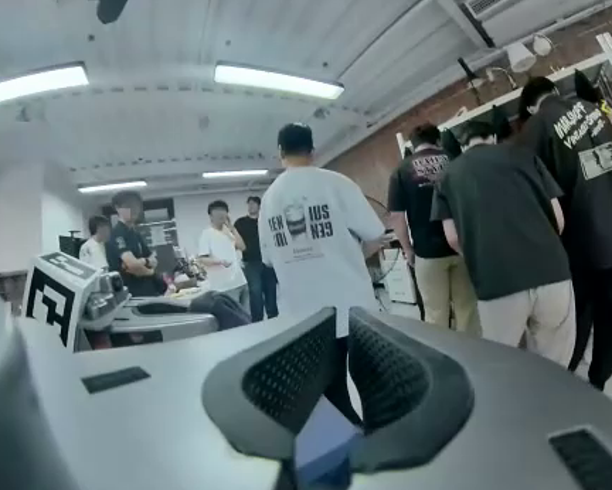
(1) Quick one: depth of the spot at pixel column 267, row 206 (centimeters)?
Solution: 92.7 centimeters.
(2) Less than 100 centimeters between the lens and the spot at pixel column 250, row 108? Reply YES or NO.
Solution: NO.
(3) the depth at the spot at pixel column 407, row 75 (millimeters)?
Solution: 1992 millimeters.
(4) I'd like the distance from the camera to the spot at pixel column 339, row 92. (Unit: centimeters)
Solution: 178.8 centimeters.
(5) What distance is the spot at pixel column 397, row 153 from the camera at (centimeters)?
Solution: 266.2 centimeters.
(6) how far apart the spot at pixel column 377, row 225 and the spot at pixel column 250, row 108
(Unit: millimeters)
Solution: 2494 millimeters.
